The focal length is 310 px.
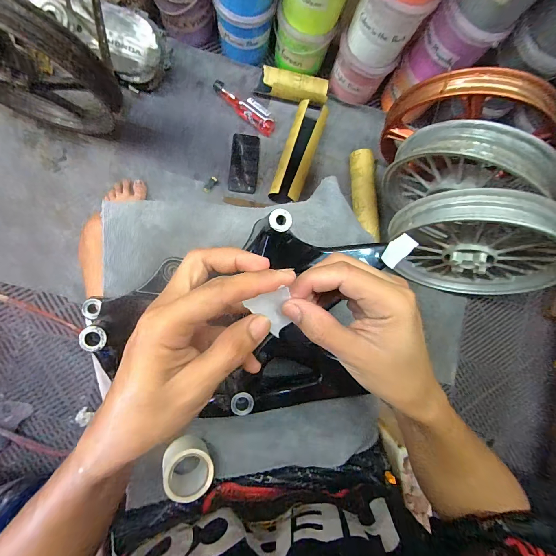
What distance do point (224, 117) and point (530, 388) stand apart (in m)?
1.22

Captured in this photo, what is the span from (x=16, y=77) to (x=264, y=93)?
1.835 feet

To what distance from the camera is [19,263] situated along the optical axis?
2.611 feet

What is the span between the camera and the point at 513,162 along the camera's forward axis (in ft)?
1.84

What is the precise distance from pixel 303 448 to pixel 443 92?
0.72 metres

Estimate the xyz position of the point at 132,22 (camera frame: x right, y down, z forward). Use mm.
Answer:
(-341, -600, 711)

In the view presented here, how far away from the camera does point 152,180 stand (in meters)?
0.83

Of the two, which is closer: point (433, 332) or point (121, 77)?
point (121, 77)

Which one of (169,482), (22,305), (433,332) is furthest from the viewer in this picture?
(433,332)

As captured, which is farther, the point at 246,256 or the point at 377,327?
the point at 246,256

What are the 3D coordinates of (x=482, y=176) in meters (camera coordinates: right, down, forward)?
(0.427, -0.214, 0.631)

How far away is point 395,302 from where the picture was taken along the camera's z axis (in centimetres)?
19.2

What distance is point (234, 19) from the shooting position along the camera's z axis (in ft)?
2.40

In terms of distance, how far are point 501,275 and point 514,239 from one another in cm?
15.6

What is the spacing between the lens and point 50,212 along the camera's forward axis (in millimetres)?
805

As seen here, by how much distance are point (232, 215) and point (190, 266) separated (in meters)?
0.25

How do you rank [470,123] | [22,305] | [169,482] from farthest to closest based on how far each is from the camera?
[22,305], [470,123], [169,482]

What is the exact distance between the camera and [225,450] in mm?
383

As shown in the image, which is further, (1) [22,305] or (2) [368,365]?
(1) [22,305]

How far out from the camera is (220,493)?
343 millimetres

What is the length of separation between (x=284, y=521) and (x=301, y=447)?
4.19 inches

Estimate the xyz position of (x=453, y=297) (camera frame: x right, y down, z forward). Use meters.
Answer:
(0.509, 0.054, 0.885)

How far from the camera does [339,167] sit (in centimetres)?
89.7
